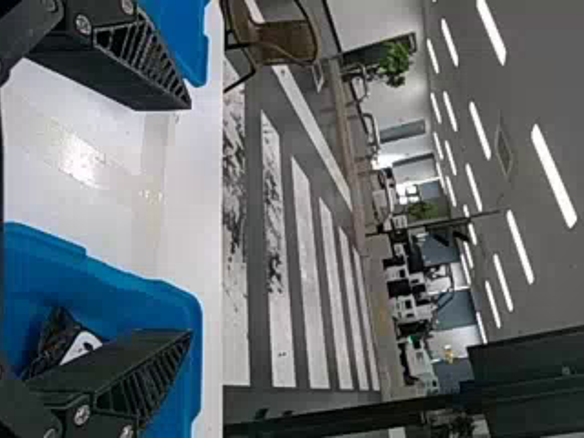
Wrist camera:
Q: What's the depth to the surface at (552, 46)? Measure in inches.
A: 141.6
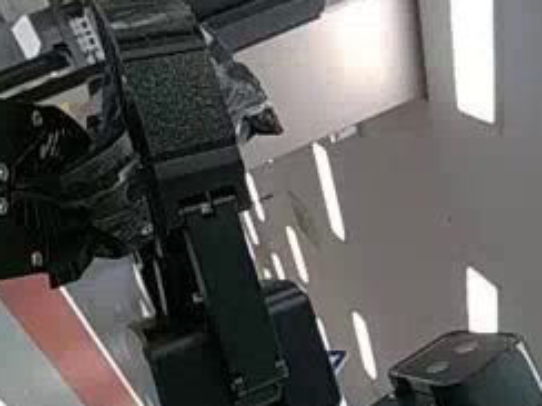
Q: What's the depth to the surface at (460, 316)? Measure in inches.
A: 146.6
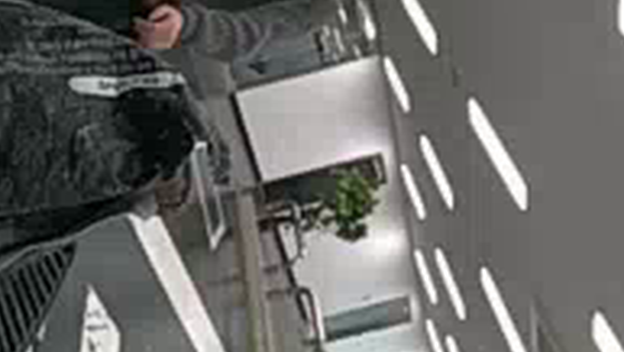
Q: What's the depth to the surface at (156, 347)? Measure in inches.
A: 165.5
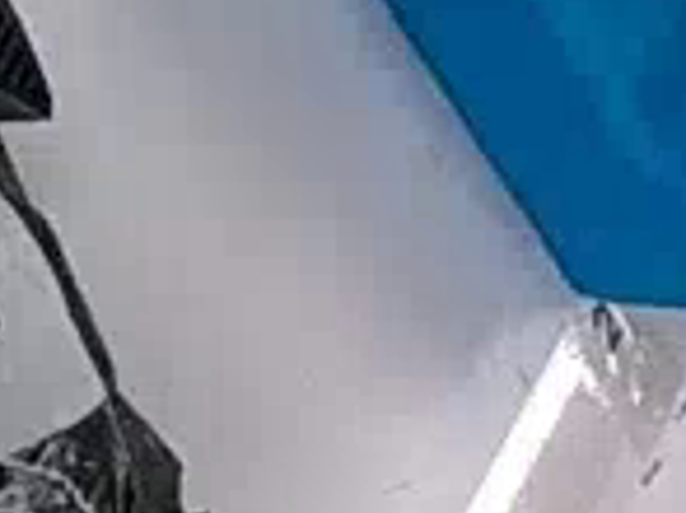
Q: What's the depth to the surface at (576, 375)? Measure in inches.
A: 13.8
